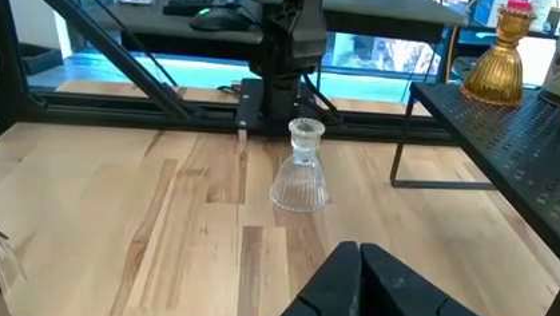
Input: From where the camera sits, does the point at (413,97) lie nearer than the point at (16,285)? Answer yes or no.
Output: no
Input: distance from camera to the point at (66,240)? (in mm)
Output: Roughly 421 mm.
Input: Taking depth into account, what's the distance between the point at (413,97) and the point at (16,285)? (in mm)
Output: approx 425 mm
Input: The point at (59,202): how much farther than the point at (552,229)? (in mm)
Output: About 227 mm.
